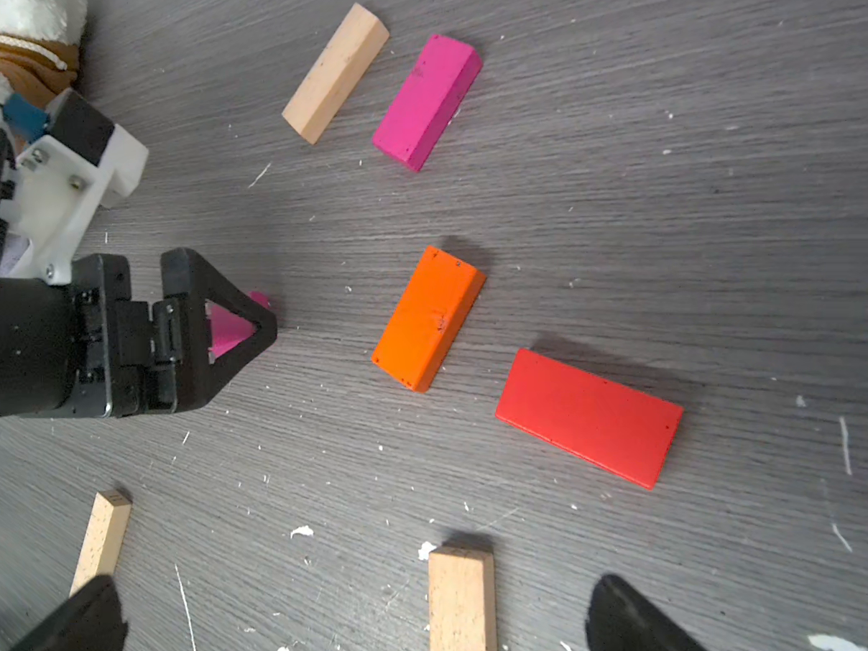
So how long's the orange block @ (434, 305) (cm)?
5.9 centimetres

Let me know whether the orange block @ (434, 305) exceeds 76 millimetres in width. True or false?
False

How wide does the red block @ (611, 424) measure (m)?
0.029 metres

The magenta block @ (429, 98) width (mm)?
31 millimetres

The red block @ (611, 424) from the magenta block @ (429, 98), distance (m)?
0.166 metres

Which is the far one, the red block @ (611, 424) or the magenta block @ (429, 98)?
The magenta block

